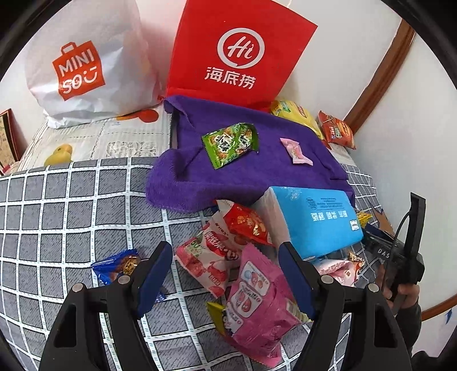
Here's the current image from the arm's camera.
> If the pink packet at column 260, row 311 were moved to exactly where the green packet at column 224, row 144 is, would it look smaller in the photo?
yes
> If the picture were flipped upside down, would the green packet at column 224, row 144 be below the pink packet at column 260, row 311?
yes
